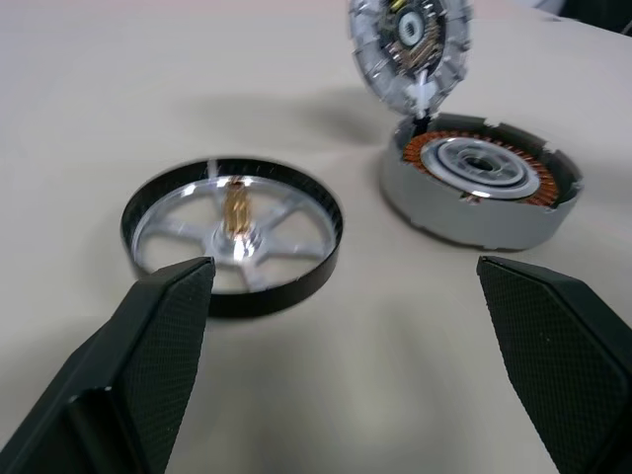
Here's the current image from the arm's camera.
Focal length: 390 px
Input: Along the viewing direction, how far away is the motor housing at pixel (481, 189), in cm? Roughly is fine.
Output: 18 cm
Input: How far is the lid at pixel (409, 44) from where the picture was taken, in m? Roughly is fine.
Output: 0.21 m
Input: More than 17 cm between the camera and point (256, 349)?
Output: no
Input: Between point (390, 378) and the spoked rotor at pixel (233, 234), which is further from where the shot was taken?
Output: the spoked rotor at pixel (233, 234)
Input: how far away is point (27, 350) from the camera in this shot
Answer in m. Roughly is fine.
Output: 0.12 m
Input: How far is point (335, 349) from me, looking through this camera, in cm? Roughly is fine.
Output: 13 cm
